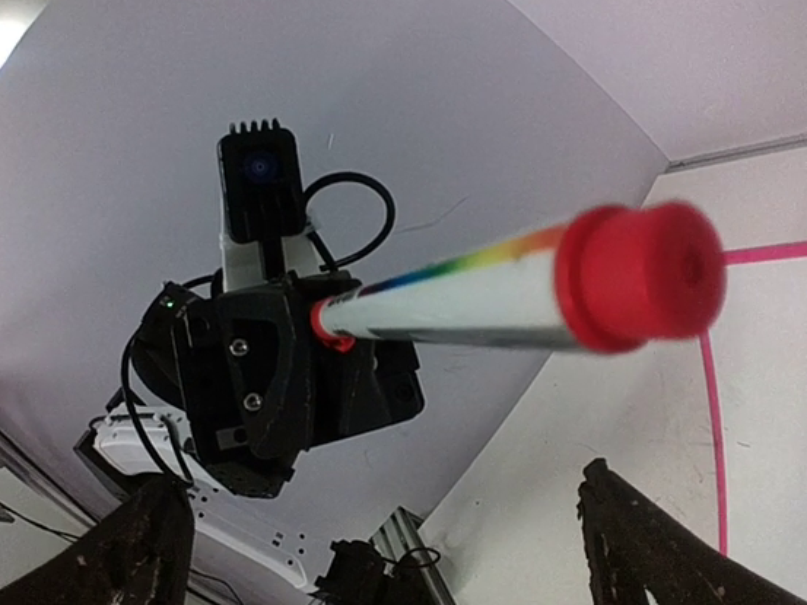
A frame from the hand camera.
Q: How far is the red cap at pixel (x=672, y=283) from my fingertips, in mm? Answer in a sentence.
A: Distance from the claw tips to the red cap at pixel (x=672, y=283) is estimated at 85 mm.
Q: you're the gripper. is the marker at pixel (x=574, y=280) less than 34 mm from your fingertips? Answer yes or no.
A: no
